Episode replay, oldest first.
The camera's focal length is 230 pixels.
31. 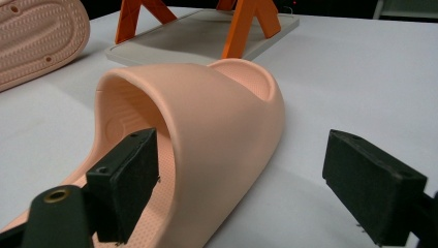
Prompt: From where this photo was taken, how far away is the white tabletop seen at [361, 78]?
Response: About 0.238 metres.

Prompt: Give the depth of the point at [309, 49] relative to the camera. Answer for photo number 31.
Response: About 0.308 metres.

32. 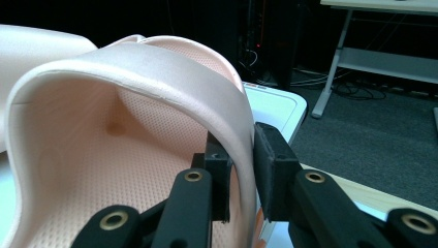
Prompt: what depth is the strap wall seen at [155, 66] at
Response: About 0.085 metres.

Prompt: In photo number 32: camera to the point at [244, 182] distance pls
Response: About 0.083 metres.

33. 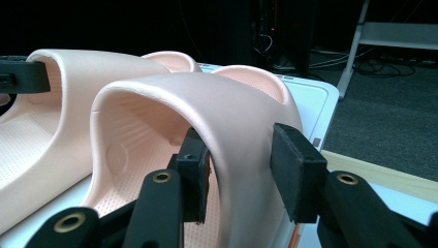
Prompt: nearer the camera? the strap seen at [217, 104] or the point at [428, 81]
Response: The strap seen at [217, 104].

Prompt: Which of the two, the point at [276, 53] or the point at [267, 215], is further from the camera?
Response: The point at [276, 53].

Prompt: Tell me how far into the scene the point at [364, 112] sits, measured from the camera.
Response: About 1.401 metres.

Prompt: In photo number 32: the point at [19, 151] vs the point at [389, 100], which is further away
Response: The point at [389, 100].

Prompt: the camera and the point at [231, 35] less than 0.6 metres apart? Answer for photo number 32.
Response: No.

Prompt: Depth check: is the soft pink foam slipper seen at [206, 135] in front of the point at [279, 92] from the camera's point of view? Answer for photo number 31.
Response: Yes.

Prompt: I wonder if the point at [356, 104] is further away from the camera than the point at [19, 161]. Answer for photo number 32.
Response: Yes.

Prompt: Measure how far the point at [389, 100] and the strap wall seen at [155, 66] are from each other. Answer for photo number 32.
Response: About 2.125 metres.

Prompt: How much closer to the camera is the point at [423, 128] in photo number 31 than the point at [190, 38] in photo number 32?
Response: 1.335 metres.

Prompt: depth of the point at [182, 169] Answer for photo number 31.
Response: About 0.101 metres.

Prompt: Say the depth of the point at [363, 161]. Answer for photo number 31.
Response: About 0.075 metres.

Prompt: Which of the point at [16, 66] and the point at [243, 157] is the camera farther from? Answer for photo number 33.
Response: The point at [16, 66].

